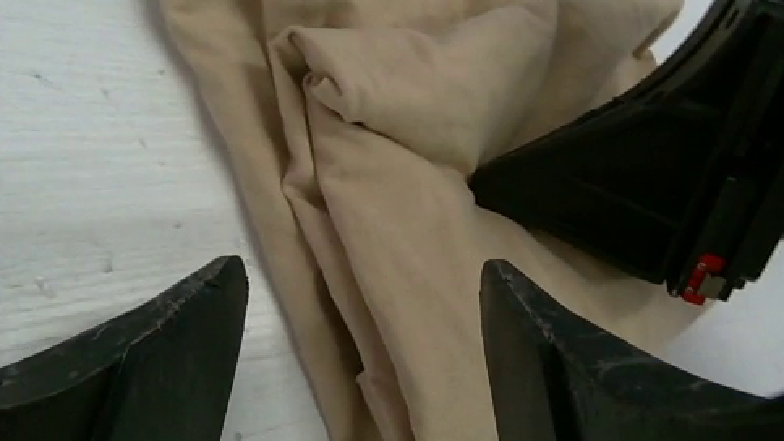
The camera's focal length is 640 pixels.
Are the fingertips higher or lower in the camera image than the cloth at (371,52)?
lower
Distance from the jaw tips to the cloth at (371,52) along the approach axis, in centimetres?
9.2 centimetres
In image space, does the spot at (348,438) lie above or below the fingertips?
below
